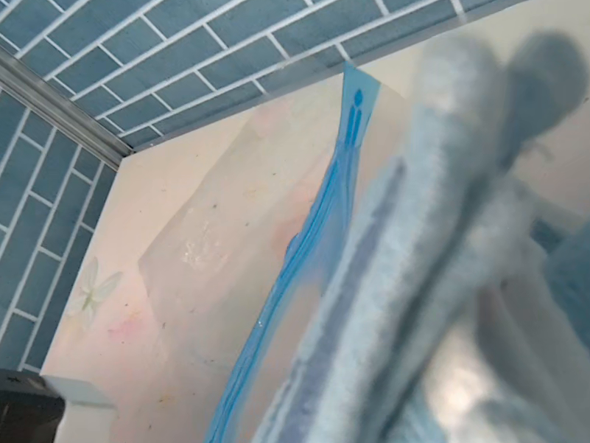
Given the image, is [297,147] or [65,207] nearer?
[297,147]

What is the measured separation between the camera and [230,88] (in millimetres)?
652

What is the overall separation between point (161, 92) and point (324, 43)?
250 mm

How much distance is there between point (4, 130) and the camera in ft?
2.327

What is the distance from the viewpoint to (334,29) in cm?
54.0

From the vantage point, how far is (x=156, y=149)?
722 mm

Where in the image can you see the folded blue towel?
[456,430]

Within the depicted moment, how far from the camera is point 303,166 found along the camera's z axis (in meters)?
0.505

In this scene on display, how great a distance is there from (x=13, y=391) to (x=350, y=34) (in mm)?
466

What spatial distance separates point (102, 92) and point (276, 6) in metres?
0.317

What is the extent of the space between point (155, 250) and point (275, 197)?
7.28 inches

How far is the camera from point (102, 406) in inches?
6.91

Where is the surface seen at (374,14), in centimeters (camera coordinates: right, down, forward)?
(7.6, -17.9, 51.3)

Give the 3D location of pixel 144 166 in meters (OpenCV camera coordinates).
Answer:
(-0.212, -0.066, 0.720)

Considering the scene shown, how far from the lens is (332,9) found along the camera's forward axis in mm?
524

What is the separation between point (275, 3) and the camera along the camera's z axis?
0.534 m

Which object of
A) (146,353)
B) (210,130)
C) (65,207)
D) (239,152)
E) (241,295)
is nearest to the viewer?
(241,295)

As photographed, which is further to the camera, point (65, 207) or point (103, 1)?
point (65, 207)
